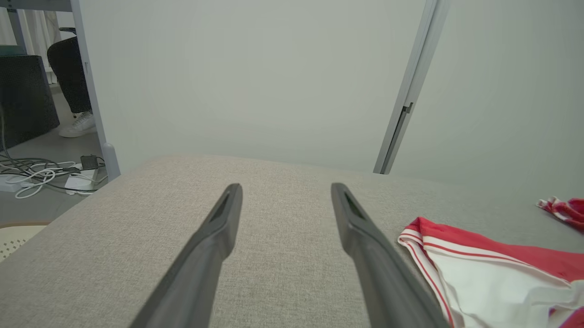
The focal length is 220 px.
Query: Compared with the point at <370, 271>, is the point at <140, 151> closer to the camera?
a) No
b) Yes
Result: a
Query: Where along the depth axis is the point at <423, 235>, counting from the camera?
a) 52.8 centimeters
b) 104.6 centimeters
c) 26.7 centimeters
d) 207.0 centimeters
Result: c
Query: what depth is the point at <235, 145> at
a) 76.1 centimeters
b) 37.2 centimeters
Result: a
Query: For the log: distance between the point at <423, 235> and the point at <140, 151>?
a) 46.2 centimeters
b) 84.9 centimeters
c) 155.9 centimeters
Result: b
